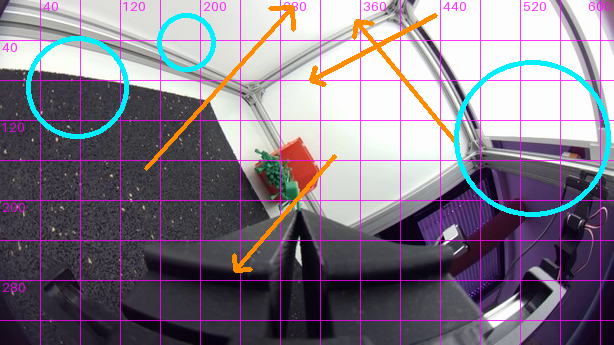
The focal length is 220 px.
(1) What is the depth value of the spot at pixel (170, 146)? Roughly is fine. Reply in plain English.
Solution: 32 cm, roughly.
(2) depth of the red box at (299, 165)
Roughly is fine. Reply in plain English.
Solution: That's 76 cm.
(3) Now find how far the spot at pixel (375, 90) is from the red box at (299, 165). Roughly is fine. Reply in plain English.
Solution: Approximately 42 cm.
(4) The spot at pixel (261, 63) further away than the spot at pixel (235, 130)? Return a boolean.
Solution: true
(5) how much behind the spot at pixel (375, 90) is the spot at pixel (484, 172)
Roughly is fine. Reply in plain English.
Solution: Looks like 123 cm.
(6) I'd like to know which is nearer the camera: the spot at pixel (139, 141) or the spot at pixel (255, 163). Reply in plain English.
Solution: The nearer one is the spot at pixel (139, 141).
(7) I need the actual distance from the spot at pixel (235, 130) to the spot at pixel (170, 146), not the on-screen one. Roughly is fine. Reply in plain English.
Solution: approx 31 cm
